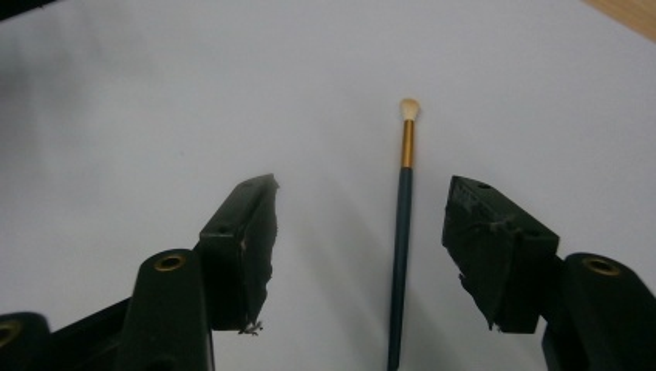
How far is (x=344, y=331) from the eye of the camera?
0.549 feet

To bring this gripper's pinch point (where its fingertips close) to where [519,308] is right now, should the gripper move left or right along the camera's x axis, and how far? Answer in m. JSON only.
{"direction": "right", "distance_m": 0.034}

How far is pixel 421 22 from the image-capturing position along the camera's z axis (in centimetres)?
26.5

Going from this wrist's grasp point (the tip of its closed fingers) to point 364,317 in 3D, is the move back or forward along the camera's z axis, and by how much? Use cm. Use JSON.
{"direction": "forward", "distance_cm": 5.7}

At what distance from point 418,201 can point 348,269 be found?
0.06 metres

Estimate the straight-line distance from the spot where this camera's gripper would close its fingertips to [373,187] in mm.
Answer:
92

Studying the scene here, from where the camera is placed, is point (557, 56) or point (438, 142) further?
point (557, 56)

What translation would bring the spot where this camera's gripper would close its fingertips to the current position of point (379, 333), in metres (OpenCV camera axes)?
(0.017, 0.067, 0.053)

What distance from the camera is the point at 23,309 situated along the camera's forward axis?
182 mm

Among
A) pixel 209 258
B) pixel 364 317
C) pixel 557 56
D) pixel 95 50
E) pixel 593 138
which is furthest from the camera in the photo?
pixel 95 50

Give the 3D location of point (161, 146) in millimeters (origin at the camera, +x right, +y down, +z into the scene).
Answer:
(-112, -26, 226)

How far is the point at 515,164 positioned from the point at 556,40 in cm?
11.8

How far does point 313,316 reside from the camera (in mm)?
171

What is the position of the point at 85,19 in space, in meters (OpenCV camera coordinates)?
(-0.212, -0.145, 0.292)

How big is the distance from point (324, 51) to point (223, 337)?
0.21 m

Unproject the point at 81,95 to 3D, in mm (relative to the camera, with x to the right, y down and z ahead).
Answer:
(-186, -68, 252)

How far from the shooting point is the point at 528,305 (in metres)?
0.07

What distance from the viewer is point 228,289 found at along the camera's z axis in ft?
0.24

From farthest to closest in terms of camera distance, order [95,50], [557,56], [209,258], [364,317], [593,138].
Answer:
[95,50], [557,56], [593,138], [364,317], [209,258]

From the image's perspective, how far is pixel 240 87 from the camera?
24.6cm

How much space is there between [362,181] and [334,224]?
1.27 inches

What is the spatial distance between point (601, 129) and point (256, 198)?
232mm

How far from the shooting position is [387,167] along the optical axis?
0.21m

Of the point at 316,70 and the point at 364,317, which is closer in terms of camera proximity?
the point at 364,317

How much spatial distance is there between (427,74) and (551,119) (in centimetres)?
8.5

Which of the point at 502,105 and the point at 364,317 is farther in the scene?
the point at 502,105

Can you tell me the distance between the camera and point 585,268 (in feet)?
0.21
